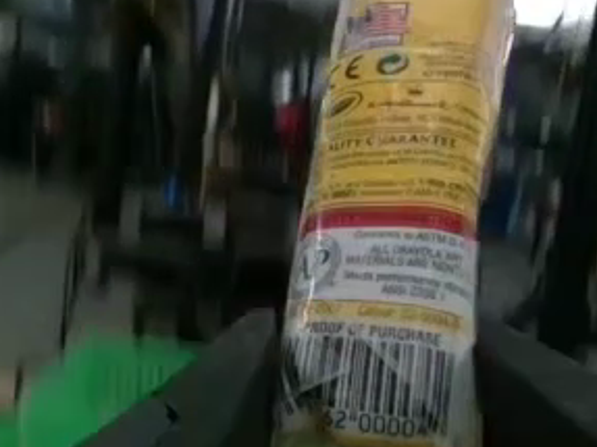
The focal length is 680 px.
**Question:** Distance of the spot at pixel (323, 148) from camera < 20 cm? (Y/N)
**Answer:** Y

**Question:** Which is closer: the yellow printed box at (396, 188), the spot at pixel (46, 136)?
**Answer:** The yellow printed box at (396, 188)

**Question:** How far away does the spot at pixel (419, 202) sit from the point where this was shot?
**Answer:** 9.8 cm

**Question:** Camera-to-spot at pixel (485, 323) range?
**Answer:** 9.8 cm

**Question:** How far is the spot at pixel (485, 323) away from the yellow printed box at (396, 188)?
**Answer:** 2.4 cm

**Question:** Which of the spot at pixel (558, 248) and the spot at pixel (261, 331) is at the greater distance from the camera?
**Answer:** The spot at pixel (558, 248)

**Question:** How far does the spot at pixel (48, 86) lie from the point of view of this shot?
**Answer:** 461.6 cm

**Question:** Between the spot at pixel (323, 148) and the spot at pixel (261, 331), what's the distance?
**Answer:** 3.1 cm

